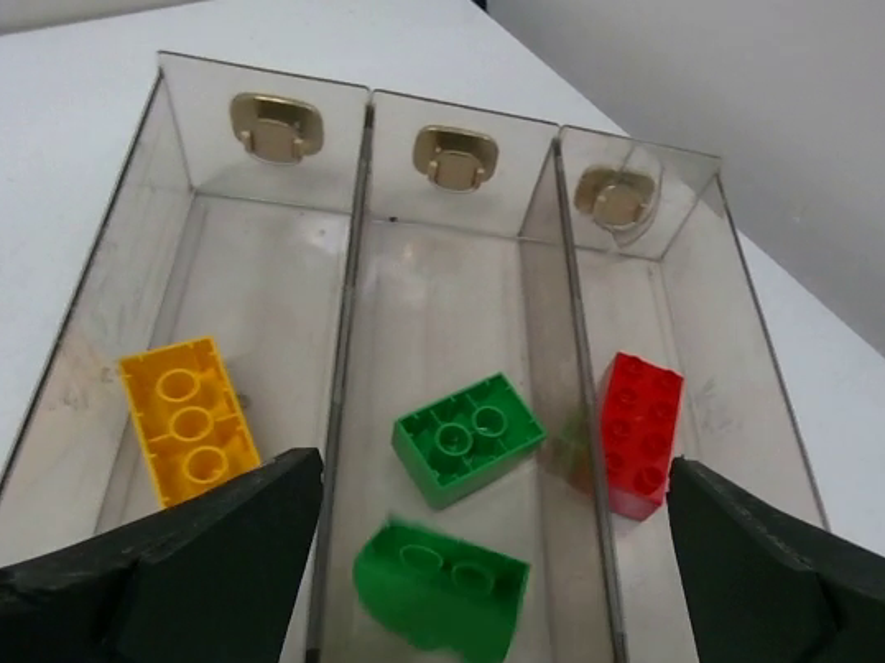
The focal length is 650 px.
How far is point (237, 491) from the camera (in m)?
0.117
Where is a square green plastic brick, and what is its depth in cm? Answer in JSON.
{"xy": [459, 443], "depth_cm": 24.0}
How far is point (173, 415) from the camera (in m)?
0.214
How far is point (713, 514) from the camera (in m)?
0.116
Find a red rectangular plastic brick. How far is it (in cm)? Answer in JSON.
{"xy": [642, 394], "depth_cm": 27.1}
